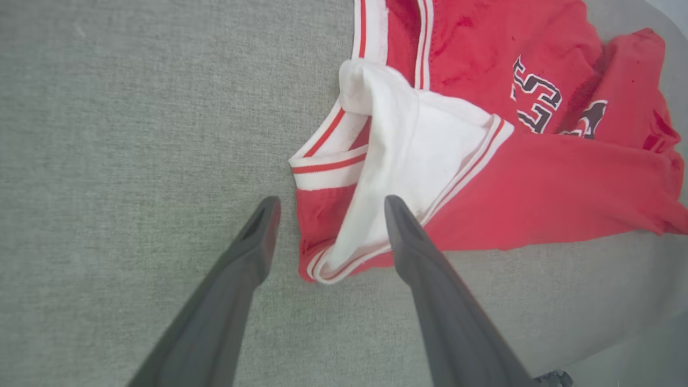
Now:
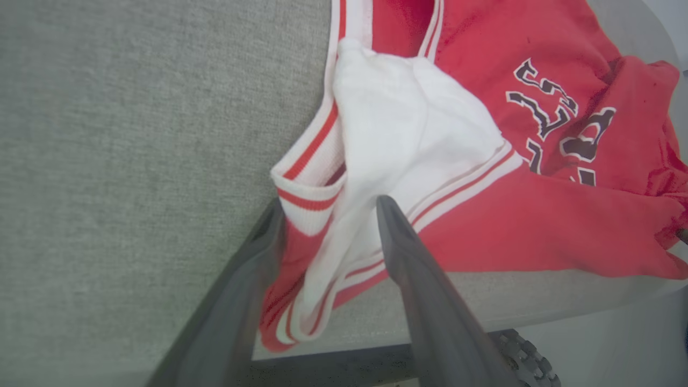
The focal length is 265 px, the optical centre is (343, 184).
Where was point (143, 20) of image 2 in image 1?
[202, 246]
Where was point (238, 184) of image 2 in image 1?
[289, 353]
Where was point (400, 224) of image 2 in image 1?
on the gripper
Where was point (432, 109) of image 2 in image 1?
hidden
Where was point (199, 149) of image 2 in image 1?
[258, 336]
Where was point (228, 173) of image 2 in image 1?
[281, 347]
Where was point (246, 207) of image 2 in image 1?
[298, 368]
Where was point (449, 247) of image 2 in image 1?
hidden
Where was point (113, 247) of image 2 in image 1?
out of view
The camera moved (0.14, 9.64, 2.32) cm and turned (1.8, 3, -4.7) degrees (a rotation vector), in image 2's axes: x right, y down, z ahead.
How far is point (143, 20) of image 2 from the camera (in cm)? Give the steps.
Same point in image 1: (202, 246)
Lens distortion: too large to triangulate
Depth by eye: about 10.4 cm
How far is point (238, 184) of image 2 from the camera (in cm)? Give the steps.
Same point in image 1: (289, 353)
Lens distortion: small
Corrected for the turn = (289, 353) rotated by (-1.8, -3, 4.7) degrees = (259, 362)
Disparity in y = 362 - 184 = 178 px
Pixels from centre = 362 - 184 = 178 px
Depth = (focal length * move down - pixels from centre * move ahead) / disparity = (265 * 9.64 - 178 * 2.32) / 178 = (2554.6 - 412.96) / 178 = 2141.64 / 178 = 12.0 cm
